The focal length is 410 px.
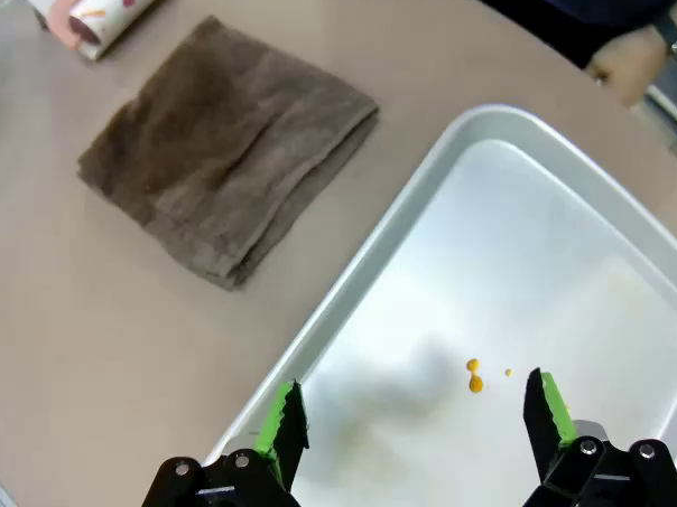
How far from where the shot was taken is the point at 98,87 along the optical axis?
283 mm

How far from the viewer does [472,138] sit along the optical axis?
0.860ft

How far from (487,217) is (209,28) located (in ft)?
0.818

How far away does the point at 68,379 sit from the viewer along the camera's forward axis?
0.781 ft

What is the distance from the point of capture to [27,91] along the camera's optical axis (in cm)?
28.8

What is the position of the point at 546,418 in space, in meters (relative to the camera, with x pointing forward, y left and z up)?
(0.100, -0.060, -0.047)

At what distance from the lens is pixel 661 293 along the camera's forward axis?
0.245 meters

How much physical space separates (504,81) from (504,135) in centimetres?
5.5

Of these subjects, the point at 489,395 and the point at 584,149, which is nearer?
the point at 489,395

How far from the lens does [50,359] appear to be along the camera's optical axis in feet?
0.789

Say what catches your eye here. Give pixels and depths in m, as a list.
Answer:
- metal tray (350,281): 0.227 m
- folded brown cloth (221,150): 0.254 m

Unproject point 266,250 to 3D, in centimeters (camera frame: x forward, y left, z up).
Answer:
(25.4, 4.5, 0.2)

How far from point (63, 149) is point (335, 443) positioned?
0.303 meters

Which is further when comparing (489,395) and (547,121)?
(547,121)

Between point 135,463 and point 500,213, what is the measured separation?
300mm

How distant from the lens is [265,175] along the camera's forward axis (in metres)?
0.249

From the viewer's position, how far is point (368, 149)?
268 mm
